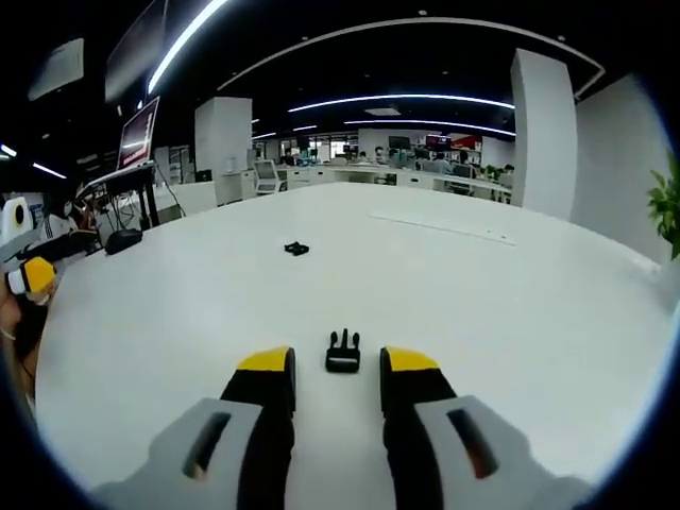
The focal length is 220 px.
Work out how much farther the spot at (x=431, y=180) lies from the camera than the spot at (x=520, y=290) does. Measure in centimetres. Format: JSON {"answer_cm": 193.4}
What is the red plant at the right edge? The plant at the right edge is green, not red.
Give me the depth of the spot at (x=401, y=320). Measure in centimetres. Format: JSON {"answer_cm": 16.6}
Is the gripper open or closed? The gripper is open, with a gap between its two fingers.
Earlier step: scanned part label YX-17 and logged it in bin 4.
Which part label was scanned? YX-17
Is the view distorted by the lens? Yes, it has a strong fisheye distortion with dark, curved edges.
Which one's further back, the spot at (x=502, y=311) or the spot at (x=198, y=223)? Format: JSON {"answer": "spot at (x=198, y=223)"}
